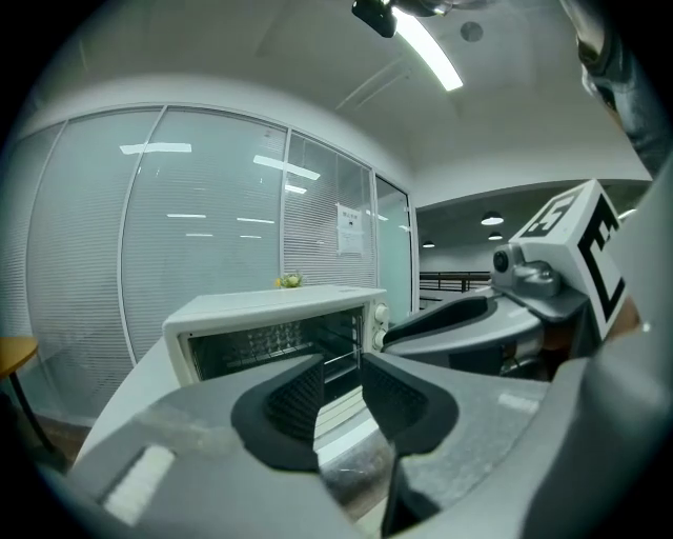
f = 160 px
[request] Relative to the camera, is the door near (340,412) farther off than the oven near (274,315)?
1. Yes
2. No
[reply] 1.
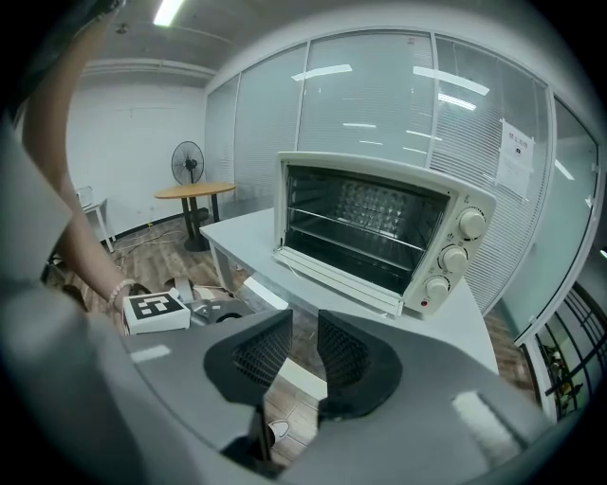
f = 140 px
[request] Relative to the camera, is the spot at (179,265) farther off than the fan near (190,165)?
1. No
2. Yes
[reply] 1.
